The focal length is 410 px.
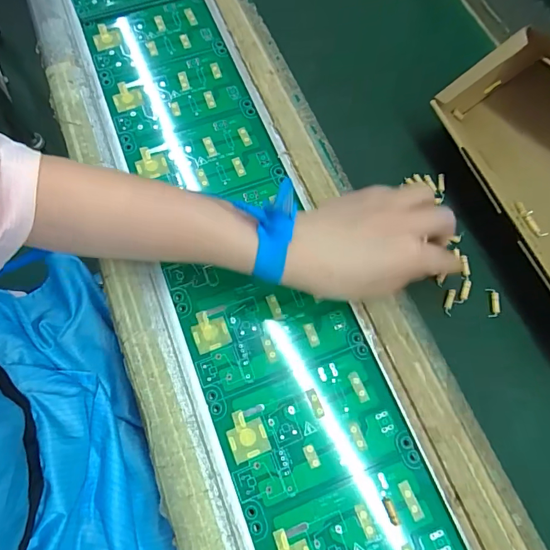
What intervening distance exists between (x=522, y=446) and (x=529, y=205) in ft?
0.658

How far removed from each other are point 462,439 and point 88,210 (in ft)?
1.039

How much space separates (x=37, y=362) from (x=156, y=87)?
312 millimetres

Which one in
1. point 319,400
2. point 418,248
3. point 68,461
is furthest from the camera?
point 68,461

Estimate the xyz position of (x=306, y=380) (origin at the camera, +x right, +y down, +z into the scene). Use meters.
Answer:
(0.024, 0.084, 0.331)

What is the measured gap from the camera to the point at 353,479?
0.313 meters

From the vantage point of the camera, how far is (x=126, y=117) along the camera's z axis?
392 mm

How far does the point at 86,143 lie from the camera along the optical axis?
1.221 feet

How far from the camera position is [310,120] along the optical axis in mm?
392

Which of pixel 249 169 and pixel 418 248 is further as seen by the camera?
pixel 249 169

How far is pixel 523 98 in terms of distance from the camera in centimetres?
37.2

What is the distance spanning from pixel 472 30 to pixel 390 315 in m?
0.359

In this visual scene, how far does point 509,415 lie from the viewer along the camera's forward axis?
0.331 meters

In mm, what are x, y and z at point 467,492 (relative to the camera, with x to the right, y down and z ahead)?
(136, 155, 309)

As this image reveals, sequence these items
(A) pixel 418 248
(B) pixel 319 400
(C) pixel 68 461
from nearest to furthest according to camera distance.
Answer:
(A) pixel 418 248, (B) pixel 319 400, (C) pixel 68 461

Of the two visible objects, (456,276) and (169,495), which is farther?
(456,276)

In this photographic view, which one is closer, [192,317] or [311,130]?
[192,317]

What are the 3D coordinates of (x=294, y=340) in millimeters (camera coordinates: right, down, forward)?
(15, 53, 340)

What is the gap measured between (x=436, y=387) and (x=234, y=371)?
0.156 metres

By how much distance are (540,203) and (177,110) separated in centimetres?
34.8

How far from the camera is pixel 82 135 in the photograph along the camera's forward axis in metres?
0.371

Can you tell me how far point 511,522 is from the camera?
0.303m

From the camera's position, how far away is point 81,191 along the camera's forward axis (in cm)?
27.0
